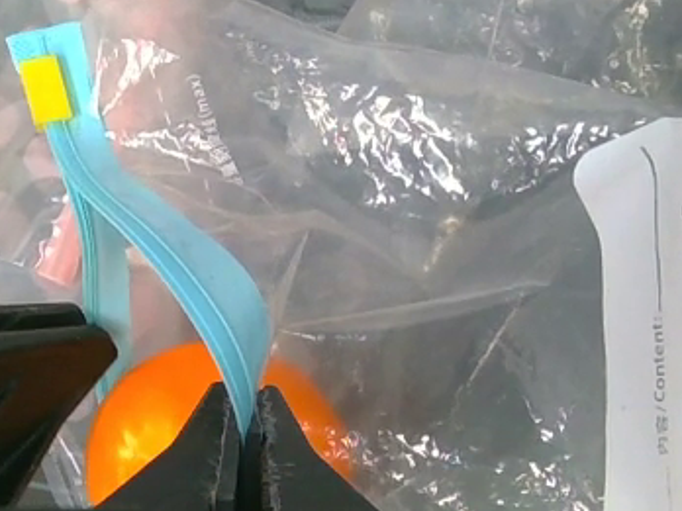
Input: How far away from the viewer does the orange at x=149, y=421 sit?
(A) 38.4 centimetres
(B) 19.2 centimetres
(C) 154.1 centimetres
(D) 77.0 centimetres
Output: B
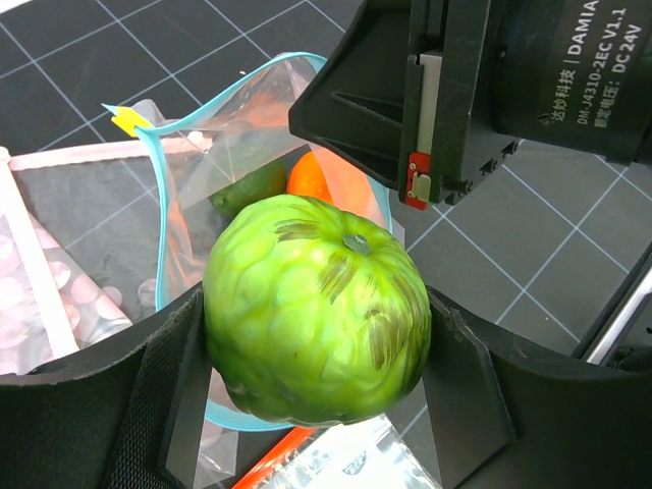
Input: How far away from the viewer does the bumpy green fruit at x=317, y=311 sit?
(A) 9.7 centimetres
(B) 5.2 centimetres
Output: A
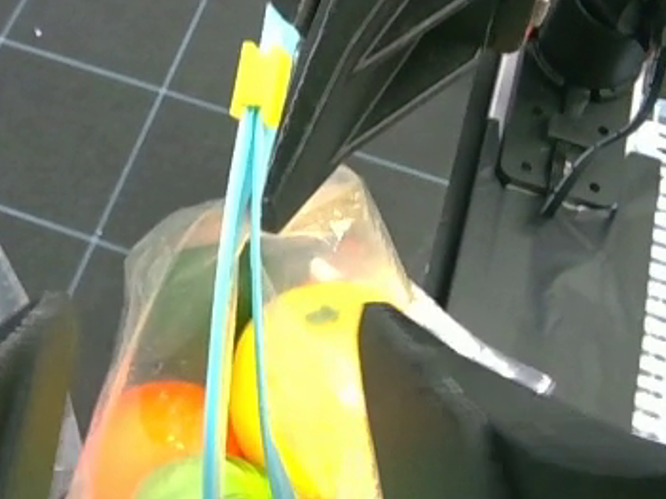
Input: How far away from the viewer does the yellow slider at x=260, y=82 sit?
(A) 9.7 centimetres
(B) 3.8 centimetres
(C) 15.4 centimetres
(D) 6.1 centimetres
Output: C
